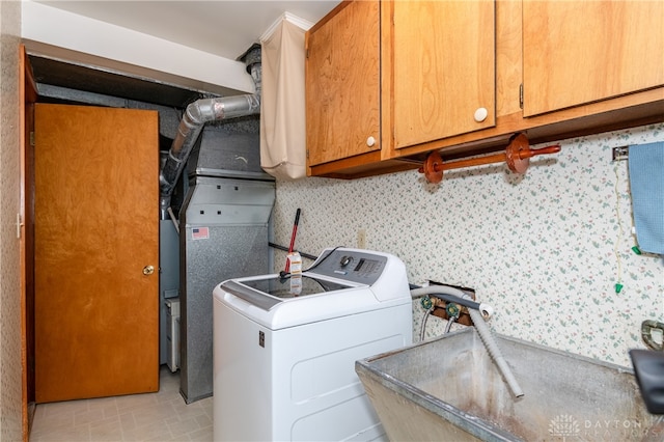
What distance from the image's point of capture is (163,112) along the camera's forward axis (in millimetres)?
3279

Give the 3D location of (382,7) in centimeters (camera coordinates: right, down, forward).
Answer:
(21, -91, 142)

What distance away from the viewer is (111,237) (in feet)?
8.97

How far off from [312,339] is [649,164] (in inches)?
48.7

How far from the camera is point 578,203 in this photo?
1.17 meters

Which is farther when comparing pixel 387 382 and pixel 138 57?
pixel 138 57

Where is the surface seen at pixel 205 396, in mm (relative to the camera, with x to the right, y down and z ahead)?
(-1021, 1424, 2701)

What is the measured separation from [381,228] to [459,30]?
110 centimetres

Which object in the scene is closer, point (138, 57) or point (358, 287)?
point (358, 287)

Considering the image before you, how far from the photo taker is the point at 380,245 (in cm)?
198

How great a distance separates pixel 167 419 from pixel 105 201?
1.75 m

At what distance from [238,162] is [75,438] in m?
2.21

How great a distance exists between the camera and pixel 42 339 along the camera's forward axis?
259 centimetres

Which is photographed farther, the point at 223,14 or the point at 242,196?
the point at 242,196

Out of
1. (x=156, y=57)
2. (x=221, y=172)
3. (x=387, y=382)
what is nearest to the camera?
(x=387, y=382)

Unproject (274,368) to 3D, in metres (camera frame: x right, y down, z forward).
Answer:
(-0.21, 0.54, 1.22)

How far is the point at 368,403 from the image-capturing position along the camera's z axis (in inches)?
57.9

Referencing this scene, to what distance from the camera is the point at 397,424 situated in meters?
1.03

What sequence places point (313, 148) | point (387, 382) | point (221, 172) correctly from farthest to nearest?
point (221, 172) → point (313, 148) → point (387, 382)

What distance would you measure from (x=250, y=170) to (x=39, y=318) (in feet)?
6.49

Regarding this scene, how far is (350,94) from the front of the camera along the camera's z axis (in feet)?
5.20

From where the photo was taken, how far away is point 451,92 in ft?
3.80

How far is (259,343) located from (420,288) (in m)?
0.78
